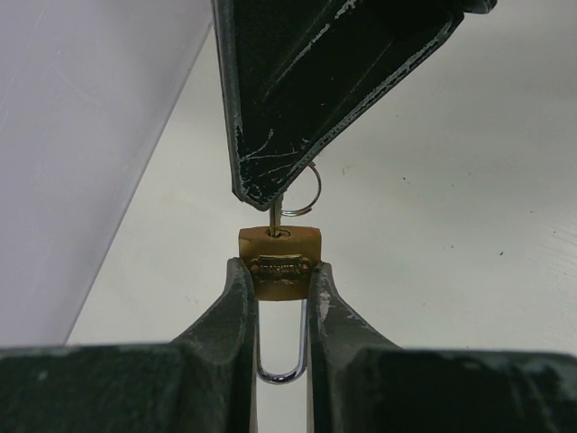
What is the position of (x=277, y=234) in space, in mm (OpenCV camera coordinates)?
(-4, 7, 141)

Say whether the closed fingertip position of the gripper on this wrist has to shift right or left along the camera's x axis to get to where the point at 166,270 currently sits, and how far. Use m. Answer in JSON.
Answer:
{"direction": "left", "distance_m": 0.201}

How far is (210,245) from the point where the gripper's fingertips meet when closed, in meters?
0.472

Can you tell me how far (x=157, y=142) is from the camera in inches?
29.36

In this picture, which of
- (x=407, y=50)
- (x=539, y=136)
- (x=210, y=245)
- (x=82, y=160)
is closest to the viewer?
(x=407, y=50)

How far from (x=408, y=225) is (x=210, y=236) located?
30.8 cm

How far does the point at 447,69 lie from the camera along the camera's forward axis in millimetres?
461

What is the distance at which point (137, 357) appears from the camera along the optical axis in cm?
3.3

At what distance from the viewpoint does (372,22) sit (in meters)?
0.103

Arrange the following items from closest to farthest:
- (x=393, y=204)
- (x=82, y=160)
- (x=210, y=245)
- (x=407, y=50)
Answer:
(x=407, y=50)
(x=393, y=204)
(x=210, y=245)
(x=82, y=160)

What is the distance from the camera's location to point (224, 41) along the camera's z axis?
0.323 ft

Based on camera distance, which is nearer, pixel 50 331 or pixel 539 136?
pixel 539 136

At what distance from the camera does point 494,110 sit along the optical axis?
1.386 feet

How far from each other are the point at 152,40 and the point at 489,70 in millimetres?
550

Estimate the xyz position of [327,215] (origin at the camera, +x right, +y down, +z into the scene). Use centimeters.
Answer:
(5.1, -0.2, 50.6)

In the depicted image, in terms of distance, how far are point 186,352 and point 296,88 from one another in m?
0.090

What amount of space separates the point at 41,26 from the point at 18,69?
0.071 m

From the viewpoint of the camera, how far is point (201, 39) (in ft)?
2.464

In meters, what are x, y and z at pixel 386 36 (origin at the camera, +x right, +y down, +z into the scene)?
(0.026, -0.049, 0.105)

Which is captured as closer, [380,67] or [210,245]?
[380,67]

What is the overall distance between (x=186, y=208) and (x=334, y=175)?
0.901 feet

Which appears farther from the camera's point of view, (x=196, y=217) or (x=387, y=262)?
(x=196, y=217)

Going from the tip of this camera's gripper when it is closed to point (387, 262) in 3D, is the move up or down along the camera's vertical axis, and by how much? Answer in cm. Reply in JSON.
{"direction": "down", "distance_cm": 3.5}

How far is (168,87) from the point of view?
29.15 inches

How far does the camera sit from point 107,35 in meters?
0.633

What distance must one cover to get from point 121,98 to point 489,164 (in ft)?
1.961

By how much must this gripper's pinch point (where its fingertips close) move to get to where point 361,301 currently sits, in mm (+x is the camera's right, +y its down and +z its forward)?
(86, 81, 308)
